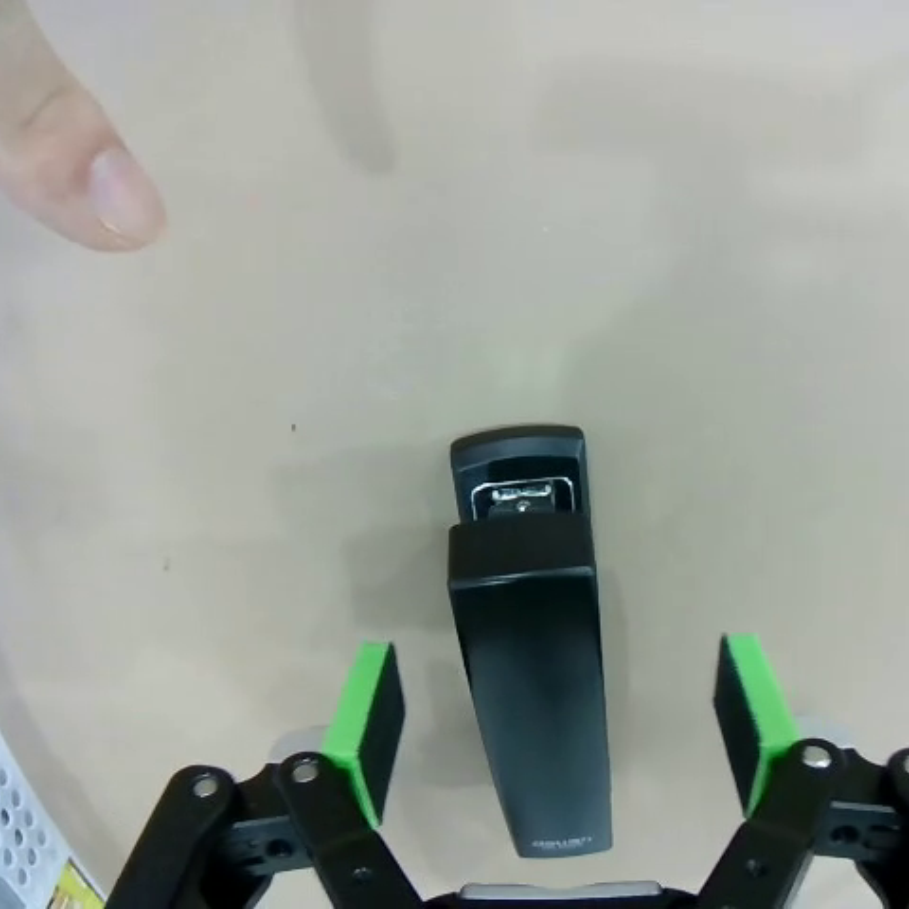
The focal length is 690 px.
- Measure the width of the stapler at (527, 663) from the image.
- 0.026 m
